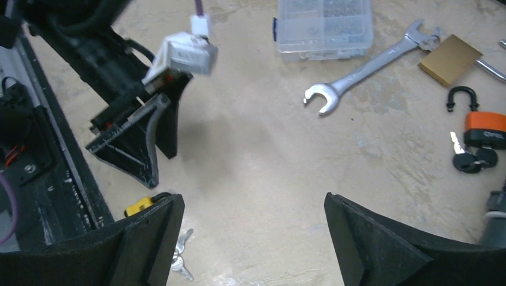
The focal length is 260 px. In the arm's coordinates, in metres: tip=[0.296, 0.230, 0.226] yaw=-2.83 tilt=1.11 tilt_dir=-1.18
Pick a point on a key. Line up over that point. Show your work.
Key: pixel (464, 159)
Spot straight below the gripper: (280, 230)
Error right in the picture ~ 0.236 m
Error up in the picture ~ 0.078 m
Picture right, in the arm's axes = (cos(yaw), sin(yaw)) = (cos(-2.83), sin(-2.83)) = (-0.952, -0.307)
Picture up, in the arm's axes = (-sin(yaw), cos(yaw)) = (0.307, -0.952)
Move = error right * picture right + error up * picture up = 0.236 * (-0.952, -0.307) + 0.078 * (0.307, -0.952) = (-0.201, -0.147) m
Goal = tip + move = (0.296, 0.230) + (-0.201, -0.147) = (0.095, 0.083) m
Length of the move = sqrt((-0.201)**2 + (-0.147)**2) = 0.249 m
Lined up before the move (within 0.02 m)? 0.249 >= 0.02, so no
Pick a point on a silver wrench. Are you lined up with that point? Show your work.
Silver wrench: pixel (331, 90)
Spot straight below the gripper: (280, 230)
Error right in the picture ~ 0.085 m
Error up in the picture ~ 0.191 m
Picture right, in the arm's axes = (cos(yaw), sin(yaw)) = (cos(-2.83), sin(-2.83)) = (-0.952, -0.307)
Picture up, in the arm's axes = (-sin(yaw), cos(yaw)) = (0.307, -0.952)
Move = error right * picture right + error up * picture up = 0.085 * (-0.952, -0.307) + 0.191 * (0.307, -0.952) = (-0.022, -0.208) m
Goal = tip + move = (0.296, 0.230) + (-0.022, -0.208) = (0.274, 0.022) m
Length of the move = sqrt((-0.022)**2 + (-0.208)**2) = 0.209 m
Lined up (within 0.02 m)? 0.209 >= 0.02, so no
